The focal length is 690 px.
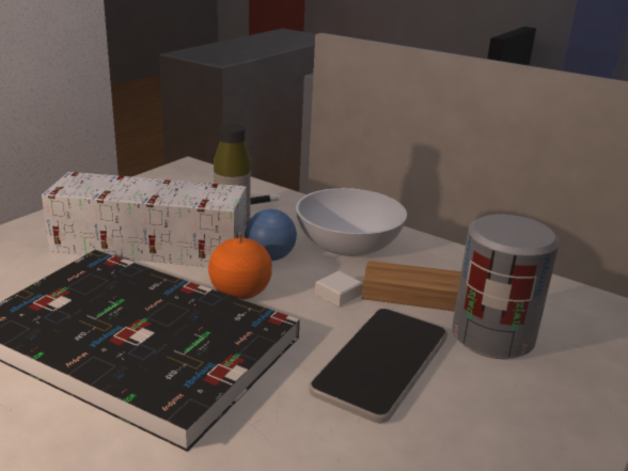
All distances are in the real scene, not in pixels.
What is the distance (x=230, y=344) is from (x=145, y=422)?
0.334 ft

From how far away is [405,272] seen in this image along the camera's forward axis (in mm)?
700

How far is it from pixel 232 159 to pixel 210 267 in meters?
0.155

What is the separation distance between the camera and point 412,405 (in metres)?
0.556

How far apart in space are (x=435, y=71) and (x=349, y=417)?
2.424 ft

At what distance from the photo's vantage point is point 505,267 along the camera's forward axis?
1.887ft

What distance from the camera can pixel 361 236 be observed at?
72.8 centimetres

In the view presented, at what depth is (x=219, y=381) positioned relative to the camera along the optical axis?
0.533m

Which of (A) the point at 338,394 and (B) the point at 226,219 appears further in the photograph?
(B) the point at 226,219

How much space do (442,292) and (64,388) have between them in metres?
0.358

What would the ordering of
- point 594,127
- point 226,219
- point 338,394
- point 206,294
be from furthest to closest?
1. point 594,127
2. point 226,219
3. point 206,294
4. point 338,394

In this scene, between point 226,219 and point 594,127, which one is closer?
point 226,219

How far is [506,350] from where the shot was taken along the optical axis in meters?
0.610

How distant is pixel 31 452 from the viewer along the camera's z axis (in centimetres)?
48.3

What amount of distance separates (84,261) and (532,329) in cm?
43.4

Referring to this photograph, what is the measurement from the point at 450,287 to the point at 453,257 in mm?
113

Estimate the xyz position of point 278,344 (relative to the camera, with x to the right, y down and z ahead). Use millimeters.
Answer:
(-31, 94, 596)

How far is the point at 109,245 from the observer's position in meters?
0.737

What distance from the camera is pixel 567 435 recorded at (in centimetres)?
53.6

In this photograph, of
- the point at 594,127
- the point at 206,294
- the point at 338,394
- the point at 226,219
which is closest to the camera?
the point at 338,394

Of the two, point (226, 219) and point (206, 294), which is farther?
point (226, 219)

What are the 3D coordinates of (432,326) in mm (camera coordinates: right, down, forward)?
(108, 84, 644)

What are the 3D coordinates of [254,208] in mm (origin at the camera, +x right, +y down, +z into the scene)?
(-76, -34, 879)
